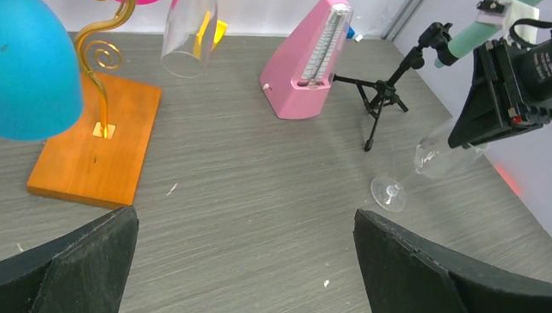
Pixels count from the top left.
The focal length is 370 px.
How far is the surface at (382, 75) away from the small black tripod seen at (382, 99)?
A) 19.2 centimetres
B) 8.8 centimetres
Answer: A) 19.2 centimetres
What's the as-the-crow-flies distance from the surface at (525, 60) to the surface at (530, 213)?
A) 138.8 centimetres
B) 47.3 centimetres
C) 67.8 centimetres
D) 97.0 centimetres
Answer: B) 47.3 centimetres
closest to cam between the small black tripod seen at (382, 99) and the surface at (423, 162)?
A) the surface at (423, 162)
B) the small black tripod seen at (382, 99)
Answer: A) the surface at (423, 162)
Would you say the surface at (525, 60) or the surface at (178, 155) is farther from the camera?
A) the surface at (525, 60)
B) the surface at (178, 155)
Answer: B) the surface at (178, 155)
